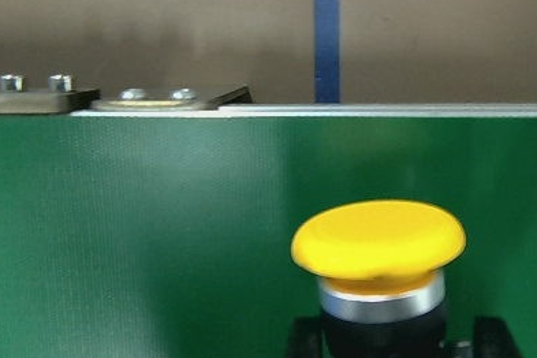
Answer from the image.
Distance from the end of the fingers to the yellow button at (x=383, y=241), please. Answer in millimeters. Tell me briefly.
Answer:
The distance from the fingertips to the yellow button at (x=383, y=241) is 35 millimeters.
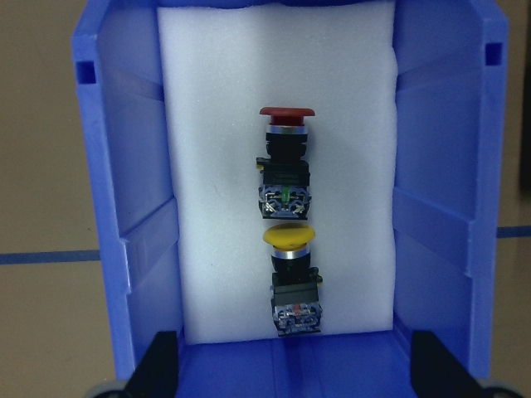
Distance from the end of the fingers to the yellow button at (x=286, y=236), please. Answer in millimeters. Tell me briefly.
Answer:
The distance from the fingertips to the yellow button at (x=286, y=236) is 121 millimeters.
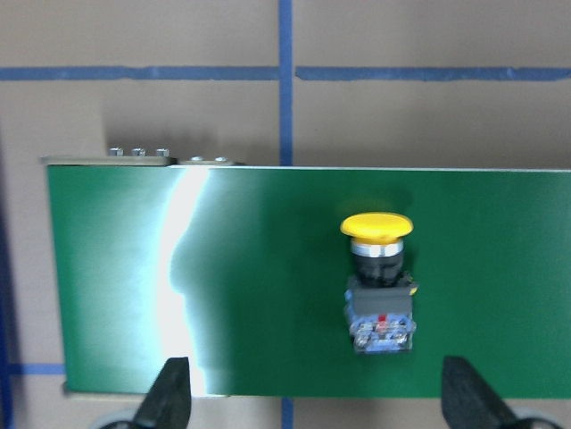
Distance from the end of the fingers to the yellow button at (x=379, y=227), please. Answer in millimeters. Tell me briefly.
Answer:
The distance from the fingertips to the yellow button at (x=379, y=227) is 105 millimeters.
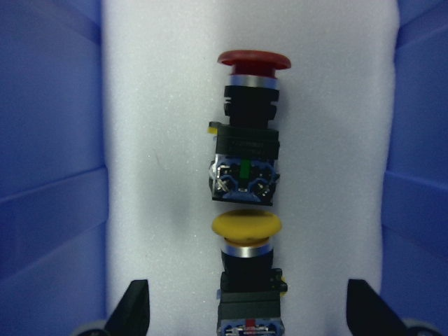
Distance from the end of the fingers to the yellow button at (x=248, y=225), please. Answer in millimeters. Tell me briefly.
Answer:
The distance from the fingertips to the yellow button at (x=248, y=225) is 31 millimeters.
